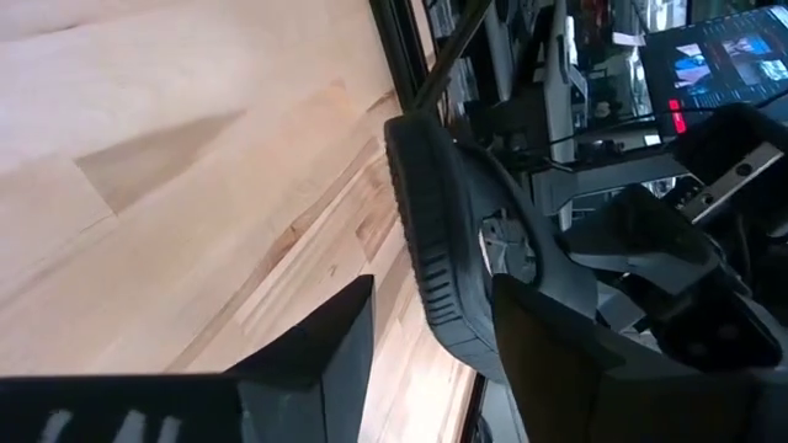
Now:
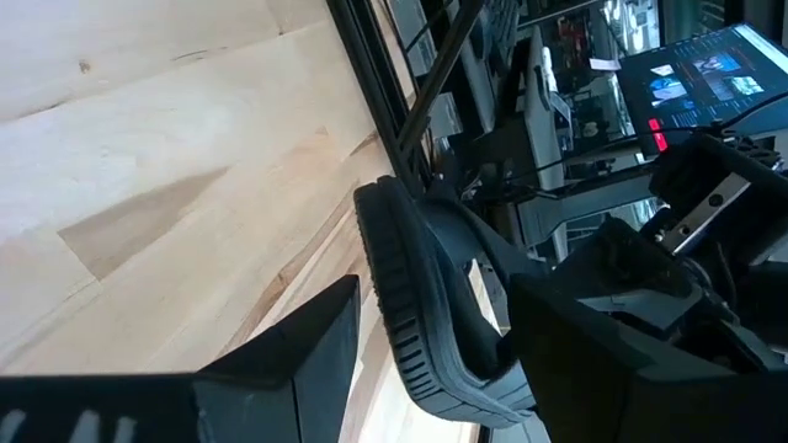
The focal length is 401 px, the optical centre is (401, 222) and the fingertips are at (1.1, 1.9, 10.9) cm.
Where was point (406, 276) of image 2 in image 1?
[440, 210]
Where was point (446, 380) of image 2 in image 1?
[468, 312]
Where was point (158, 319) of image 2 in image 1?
[172, 259]
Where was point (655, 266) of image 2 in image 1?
[673, 232]
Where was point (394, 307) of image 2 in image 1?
[425, 242]
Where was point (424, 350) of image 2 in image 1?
[451, 282]
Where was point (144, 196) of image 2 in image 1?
[161, 132]
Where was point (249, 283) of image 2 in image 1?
[261, 232]
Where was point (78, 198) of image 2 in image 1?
[93, 128]
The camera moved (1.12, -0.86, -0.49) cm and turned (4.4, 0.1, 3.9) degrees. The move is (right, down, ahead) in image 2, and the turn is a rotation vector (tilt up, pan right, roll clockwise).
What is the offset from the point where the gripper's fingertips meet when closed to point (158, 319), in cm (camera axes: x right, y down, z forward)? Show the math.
In image 1: (172, 259)
Lens distortion: small
Without the rotation = (172, 259) rotated by (-4.4, -0.1, -3.9) degrees = (173, 306)
Shift in x = 173 - 158 = 15 px
Pixels from centre = 173 - 401 = -228 px
Depth = (focal length * move right - pixels from centre * move ahead) / shift = (401 * 1.12 - (-228) * (-0.49)) / 15 = (449.12 - 111.72) / 15 = 337.4 / 15 = 22.5 cm
Right of the camera: about -13.8 cm
Down from the camera: about 5.5 cm
From the fingertips = (right, down, depth) - fingertips = (-13.8, 5.5, 22.5) - (1.1, 1.9, 10.9) = (-14.9, 3.6, 11.6) cm
If I closed now, would that point be between the fingertips? no
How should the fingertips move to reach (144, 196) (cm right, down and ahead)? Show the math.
In image 1: (161, 132)
Lens distortion: small
Without the rotation = (161, 132) rotated by (-4.4, -0.1, -3.9) degrees = (159, 180)
Shift in y = 180 - 196 = -16 px
Pixels from centre = 180 - 222 = -42 px
Depth = (focal length * move down - pixels from centre * move ahead) / shift = (401 * (-0.86) - (-42) * (-0.49)) / (-16) = (-344.86 - 20.58) / (-16) = -365.44 / (-16) = 22.8 cm
Right of the camera: about -14.8 cm
Down from the camera: about -1.5 cm
From the fingertips = (right, down, depth) - fingertips = (-14.8, -1.5, 22.8) - (1.1, 1.9, 10.9) = (-15.9, -3.4, 11.9) cm
If I closed now, would that point be between the fingertips? no
